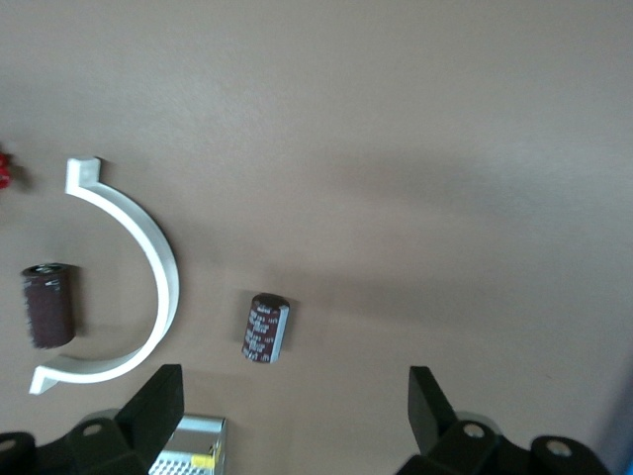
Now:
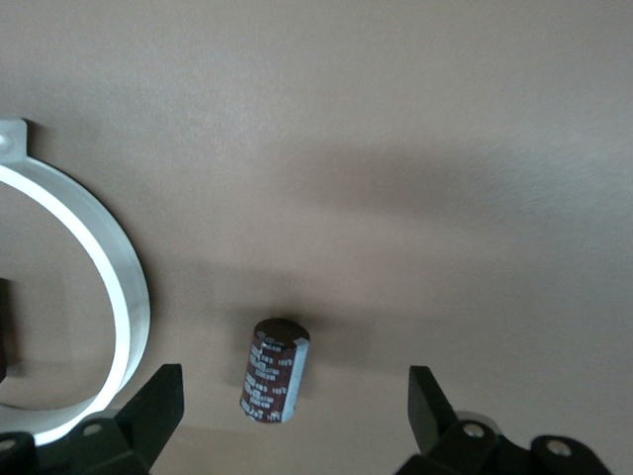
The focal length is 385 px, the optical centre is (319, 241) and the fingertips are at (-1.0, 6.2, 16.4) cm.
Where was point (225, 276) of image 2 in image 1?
[235, 261]
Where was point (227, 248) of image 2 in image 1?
[241, 241]
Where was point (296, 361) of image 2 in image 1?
[280, 321]
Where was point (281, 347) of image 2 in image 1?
[270, 310]
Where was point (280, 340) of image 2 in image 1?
[269, 306]
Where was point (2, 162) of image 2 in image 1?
[83, 186]
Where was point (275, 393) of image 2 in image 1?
[266, 341]
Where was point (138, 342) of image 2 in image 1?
[170, 311]
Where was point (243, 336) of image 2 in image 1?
[246, 303]
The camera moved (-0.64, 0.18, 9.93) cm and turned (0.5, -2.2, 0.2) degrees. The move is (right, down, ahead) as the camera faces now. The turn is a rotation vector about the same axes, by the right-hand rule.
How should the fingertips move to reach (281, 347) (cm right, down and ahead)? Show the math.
Match in image 1: (270, 310)
Lens distortion: small
Corrected for the turn = (270, 310) rotated by (-0.5, 2.2, -0.2) degrees = (285, 313)
Shift in y = 313 - 347 = -34 px
Pixels from centre = 313 - 241 = 72 px
Depth = (focal length * move down - pixels from centre * move ahead) / shift = (385 * 0.18 - 72 * 9.93) / (-34) = (69.3 - 714.96) / (-34) = -645.66 / (-34) = 19.0 cm
Right of the camera = (x - centre x) * depth / focal length = (281 - 319) * 19.0 / 385 = -1.9 cm
Down from the camera = (y - centre y) * depth / focal length = (347 - 241) * 19.0 / 385 = 5.2 cm
From the fingertips = (right, down, depth) - fingertips = (-1.9, 5.2, 19.0) - (-1.0, 6.2, 16.4) = (-0.9, -1.0, 2.6) cm
Would closing now pinch that exact spot? no
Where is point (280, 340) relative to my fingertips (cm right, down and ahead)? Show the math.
Match in image 1: (269, 306)
Lens distortion: small
Corrected for the turn = (269, 306) rotated by (-0.5, 2.2, -0.2) degrees = (284, 309)
Shift in y = 309 - 340 = -31 px
Pixels from centre = 309 - 241 = 68 px
Depth = (focal length * move down - pixels from centre * move ahead) / shift = (385 * 0.18 - 68 * 9.93) / (-31) = (69.3 - 675.24) / (-31) = -605.94 / (-31) = 19.5 cm
Right of the camera = (x - centre x) * depth / focal length = (280 - 319) * 19.5 / 385 = -2.0 cm
Down from the camera = (y - centre y) * depth / focal length = (340 - 241) * 19.5 / 385 = 5.0 cm
From the fingertips = (right, down, depth) - fingertips = (-2.0, 5.0, 19.5) - (-1.0, 6.2, 16.4) = (-1.0, -1.2, 3.1) cm
Would closing now pinch that exact spot? no
